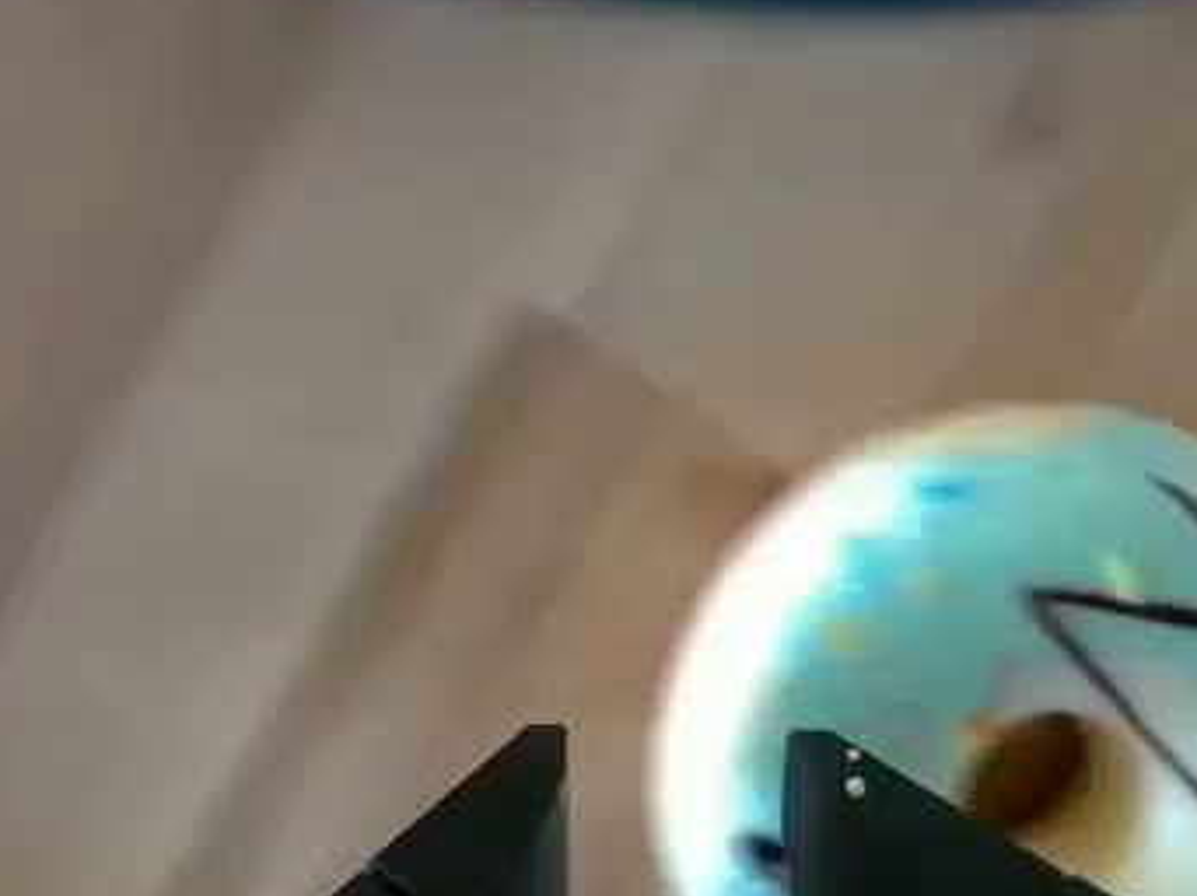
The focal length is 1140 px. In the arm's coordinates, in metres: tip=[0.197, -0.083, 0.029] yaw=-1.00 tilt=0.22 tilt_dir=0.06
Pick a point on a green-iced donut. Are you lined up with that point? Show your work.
Green-iced donut: at (1044, 775)
Where the gripper would land: (679, 757)
Gap right in the image ≈ 0.041 m
Gap up in the image ≈ -0.003 m
Image right, in the arm's axes = (cos(yaw), sin(yaw)) = (cos(-1.00), sin(-1.00)) = (0.540, -0.841)
Image up, in the arm's axes = (-sin(yaw), cos(yaw)) = (0.841, 0.540)
Move = gap right × image right + gap up × image up = 0.041 × (0.540, -0.841) + (-0.003) × (0.841, 0.540) = (0.020, -0.036) m
New position = tip + move = (0.197, -0.083) + (0.020, -0.036) = (0.217, -0.119) m
Distance to move = √(0.020² + (-0.036)²) = 0.041 m
Lined up (within 0.02 m)? 0.041 ≥ 0.02, so no
